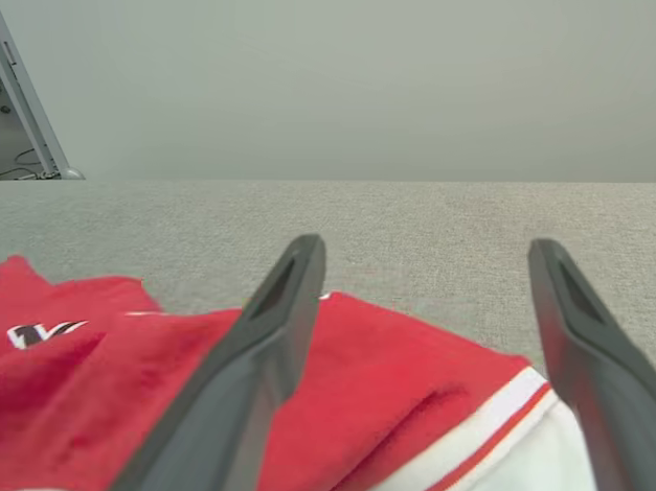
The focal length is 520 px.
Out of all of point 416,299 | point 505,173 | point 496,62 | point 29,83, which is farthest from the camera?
point 29,83

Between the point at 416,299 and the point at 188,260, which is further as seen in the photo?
the point at 188,260

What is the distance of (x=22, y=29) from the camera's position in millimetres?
777

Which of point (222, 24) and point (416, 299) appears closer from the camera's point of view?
point (416, 299)

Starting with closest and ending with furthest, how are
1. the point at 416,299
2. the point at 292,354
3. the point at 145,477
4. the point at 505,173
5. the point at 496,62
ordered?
the point at 145,477 → the point at 292,354 → the point at 416,299 → the point at 496,62 → the point at 505,173

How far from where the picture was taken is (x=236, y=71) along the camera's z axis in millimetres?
681

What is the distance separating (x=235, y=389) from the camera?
0.254 feet

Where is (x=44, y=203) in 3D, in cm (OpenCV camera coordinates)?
(-25.8, -4.0, 51.1)

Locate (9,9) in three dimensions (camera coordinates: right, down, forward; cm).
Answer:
(-44.9, -33.6, 76.3)

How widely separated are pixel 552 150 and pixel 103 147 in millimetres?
685

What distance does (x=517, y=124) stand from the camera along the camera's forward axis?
22.81 inches

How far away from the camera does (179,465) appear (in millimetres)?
67

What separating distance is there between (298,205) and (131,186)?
0.597ft

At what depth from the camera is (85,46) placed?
0.751m

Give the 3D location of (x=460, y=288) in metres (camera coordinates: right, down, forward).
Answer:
(0.080, 0.027, 0.304)

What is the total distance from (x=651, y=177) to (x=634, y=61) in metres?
0.144

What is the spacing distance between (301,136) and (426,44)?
0.218 meters

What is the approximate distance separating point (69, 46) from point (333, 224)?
0.586 m

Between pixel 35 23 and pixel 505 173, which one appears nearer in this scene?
pixel 505 173

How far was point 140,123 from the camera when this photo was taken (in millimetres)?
796

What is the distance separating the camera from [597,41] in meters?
0.493

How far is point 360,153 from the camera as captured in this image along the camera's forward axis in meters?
0.683

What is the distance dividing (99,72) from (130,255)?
1.595 ft
